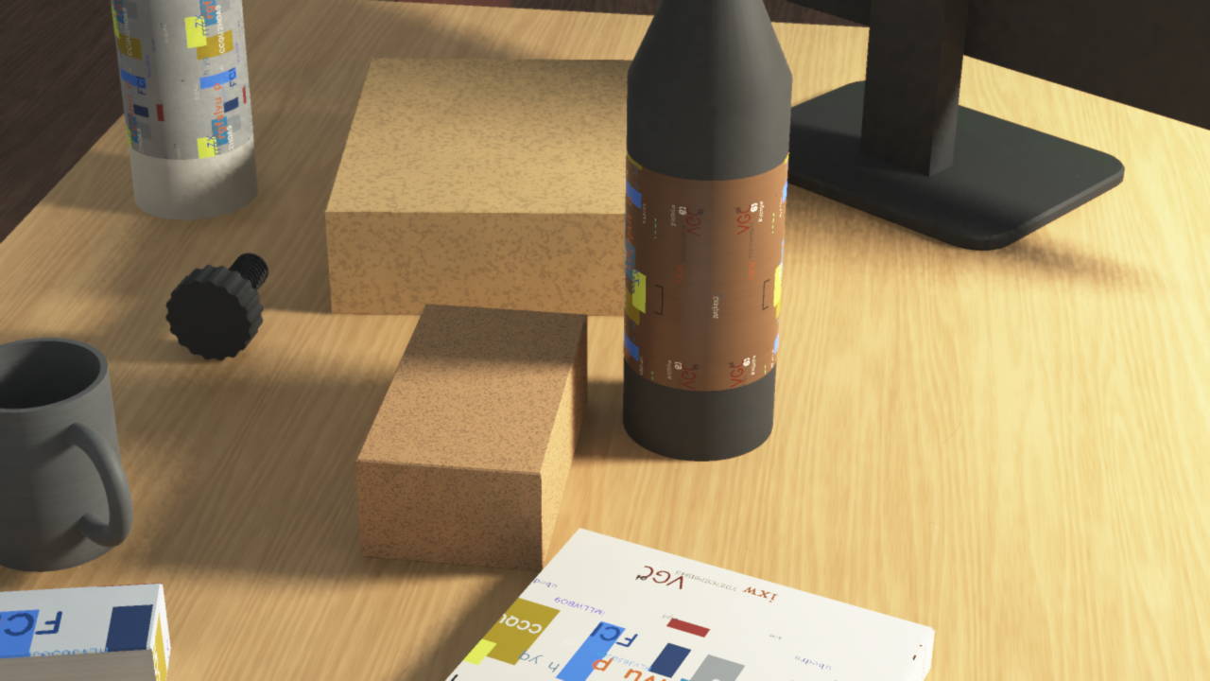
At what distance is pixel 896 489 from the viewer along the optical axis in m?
0.93

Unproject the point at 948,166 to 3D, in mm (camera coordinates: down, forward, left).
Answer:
(-110, 1239, -219)

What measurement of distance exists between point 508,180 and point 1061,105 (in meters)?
0.47

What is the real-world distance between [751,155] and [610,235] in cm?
19.2

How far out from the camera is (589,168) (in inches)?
43.35

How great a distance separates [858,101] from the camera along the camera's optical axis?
133.6 centimetres

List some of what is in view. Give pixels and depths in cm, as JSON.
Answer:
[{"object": "box", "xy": [475, 438], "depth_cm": 86.9}, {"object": "monitor", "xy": [986, 153], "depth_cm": 125.9}]

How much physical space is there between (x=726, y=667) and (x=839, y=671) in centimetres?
4.5

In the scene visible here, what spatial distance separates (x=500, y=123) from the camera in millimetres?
1158

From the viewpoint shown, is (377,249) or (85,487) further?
(377,249)

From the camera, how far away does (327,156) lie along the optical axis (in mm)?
1273

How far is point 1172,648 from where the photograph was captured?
825 mm

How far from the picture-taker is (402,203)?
1.06 m

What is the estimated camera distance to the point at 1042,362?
3.410 ft

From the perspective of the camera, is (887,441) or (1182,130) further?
(1182,130)

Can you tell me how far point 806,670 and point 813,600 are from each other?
0.05 meters

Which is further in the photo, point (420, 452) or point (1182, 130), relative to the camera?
point (1182, 130)

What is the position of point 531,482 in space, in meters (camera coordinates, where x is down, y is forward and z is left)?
(0.062, 0.847, 0.032)
